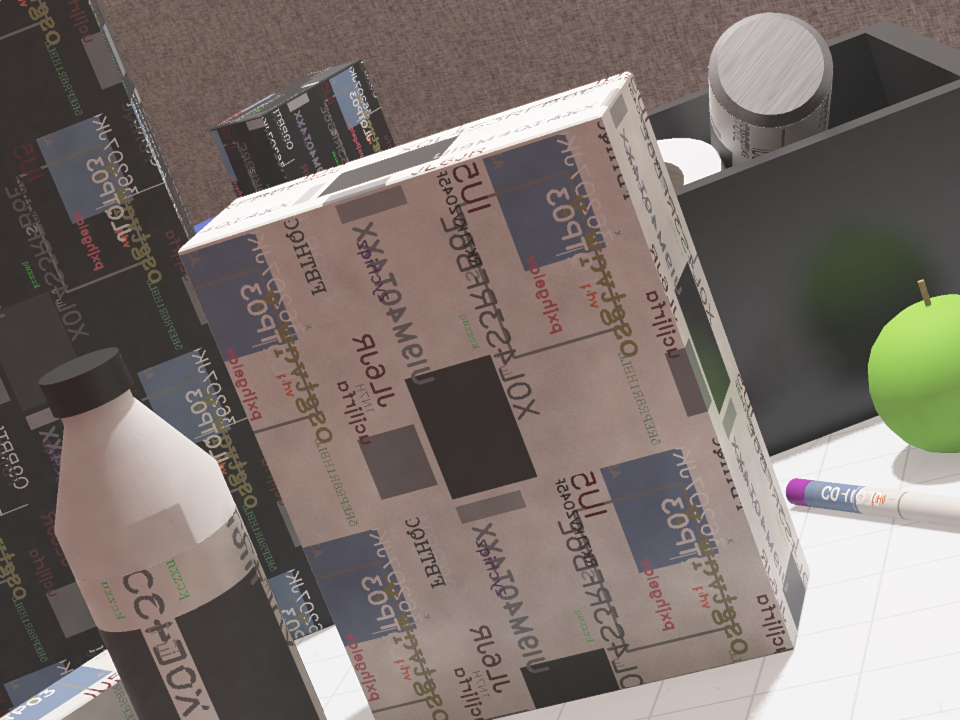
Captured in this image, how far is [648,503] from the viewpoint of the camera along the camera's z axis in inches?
30.07

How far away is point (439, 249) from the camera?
748 mm

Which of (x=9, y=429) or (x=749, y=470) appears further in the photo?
(x=9, y=429)

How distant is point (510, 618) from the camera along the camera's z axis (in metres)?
0.79

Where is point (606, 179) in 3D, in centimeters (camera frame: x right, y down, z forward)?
(4.1, -5.8, 72.7)

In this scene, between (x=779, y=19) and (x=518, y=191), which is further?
(x=779, y=19)

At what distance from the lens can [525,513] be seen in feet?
2.54

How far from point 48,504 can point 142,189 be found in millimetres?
137

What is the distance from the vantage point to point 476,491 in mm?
777

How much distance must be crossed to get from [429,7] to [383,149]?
10.731ft

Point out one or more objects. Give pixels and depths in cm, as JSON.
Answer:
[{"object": "box", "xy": [505, 413], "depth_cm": 76.4}, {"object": "can", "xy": [767, 86], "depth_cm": 96.1}]

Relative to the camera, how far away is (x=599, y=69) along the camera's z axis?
167.91 inches

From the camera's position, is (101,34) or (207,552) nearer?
(207,552)

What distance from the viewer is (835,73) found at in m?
1.10

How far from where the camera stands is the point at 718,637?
30.53 inches

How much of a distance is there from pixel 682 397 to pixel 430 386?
3.39 inches

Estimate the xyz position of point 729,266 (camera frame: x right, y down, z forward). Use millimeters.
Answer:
(103, -39, 932)

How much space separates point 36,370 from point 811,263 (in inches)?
12.62
